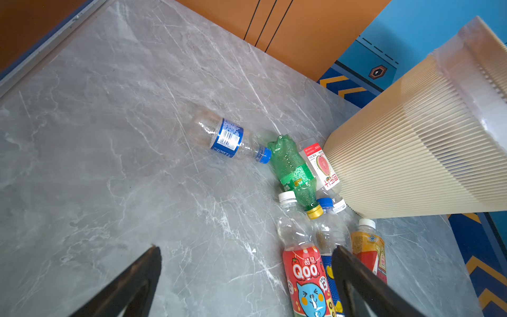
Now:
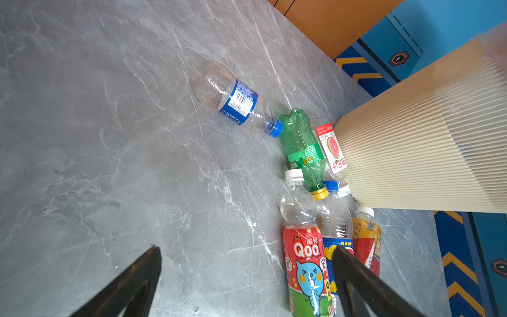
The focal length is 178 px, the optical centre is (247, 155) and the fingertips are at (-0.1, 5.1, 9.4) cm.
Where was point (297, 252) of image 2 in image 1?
[296, 274]
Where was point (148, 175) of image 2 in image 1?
[150, 215]
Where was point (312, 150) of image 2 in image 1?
[300, 171]
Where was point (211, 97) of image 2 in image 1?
[202, 137]
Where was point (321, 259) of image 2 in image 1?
[321, 279]
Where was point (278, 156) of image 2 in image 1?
[271, 180]
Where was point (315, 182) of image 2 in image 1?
[308, 201]
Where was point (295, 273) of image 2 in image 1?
[297, 296]
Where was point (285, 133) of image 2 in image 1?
[275, 158]
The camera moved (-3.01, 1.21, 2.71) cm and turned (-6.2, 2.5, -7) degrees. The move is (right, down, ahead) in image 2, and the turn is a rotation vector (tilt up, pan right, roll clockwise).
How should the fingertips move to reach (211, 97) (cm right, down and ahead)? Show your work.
Match in image 1: (202, 137)
Lens distortion: small
Without the rotation = (202, 137) rotated by (6.2, -2.5, 7) degrees = (197, 111)
Disparity in x = 197 − 211 = -14 px
Pixels from centre = 197 − 247 = -50 px
Depth = (focal length × move right − pixels from centre × move ahead) / disparity = (178 × (-3.01) − (-50) × 2.71) / (-14) = (-535.78 − (-135.5)) / (-14) = -400.28 / (-14) = 28.6 cm
Right of the camera ≈ -5.9 cm
Down from the camera ≈ -8.6 cm
From the fingertips = (right, down, depth) − fingertips = (-5.9, -8.6, 28.6) − (-0.1, 5.1, 9.4) = (-5.8, -13.7, 19.2) cm
Would closing now pinch that exact spot? no
